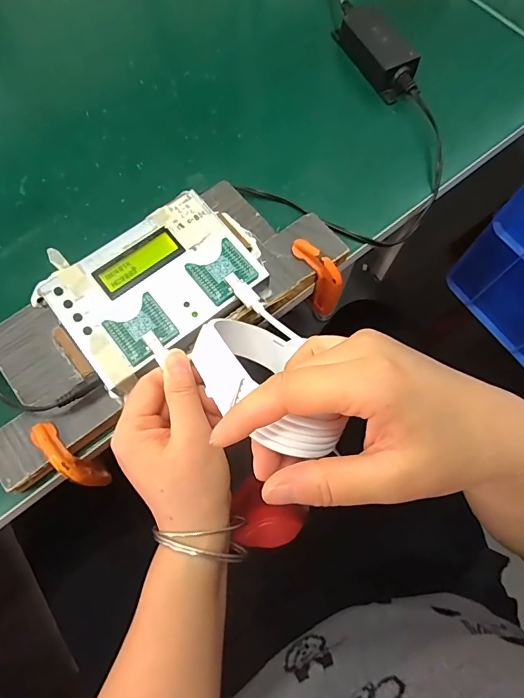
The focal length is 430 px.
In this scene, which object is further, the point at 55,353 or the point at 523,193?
the point at 523,193

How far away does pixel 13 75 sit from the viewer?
1002mm

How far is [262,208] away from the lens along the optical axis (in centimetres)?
38.5

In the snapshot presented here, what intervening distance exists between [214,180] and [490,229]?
442 mm

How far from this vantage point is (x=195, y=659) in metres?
0.253

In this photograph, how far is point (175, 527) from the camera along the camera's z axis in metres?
0.265

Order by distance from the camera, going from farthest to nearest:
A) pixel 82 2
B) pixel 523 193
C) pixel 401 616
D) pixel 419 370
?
1. pixel 82 2
2. pixel 523 193
3. pixel 401 616
4. pixel 419 370

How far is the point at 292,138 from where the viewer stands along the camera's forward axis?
411 mm

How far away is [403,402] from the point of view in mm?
175

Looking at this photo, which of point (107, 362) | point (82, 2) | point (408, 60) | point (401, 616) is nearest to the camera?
point (107, 362)

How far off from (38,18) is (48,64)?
88mm

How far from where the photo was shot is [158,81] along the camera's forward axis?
17.10 inches

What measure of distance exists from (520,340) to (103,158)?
2.181 feet

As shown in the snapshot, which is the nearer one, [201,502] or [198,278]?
[201,502]

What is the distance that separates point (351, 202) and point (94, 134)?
0.255 m

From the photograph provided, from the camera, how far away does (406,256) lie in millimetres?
1067

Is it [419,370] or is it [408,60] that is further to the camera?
[408,60]

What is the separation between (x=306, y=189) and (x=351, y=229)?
5.8 centimetres

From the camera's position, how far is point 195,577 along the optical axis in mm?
259

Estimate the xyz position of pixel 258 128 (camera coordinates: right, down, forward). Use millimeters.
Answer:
(-4, -216, 418)

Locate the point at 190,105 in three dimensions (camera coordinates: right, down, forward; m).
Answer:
(-0.071, -0.243, 0.425)

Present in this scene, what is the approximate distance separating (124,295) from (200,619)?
215 millimetres

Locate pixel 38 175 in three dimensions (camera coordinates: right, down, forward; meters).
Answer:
(-0.206, -0.161, 0.395)
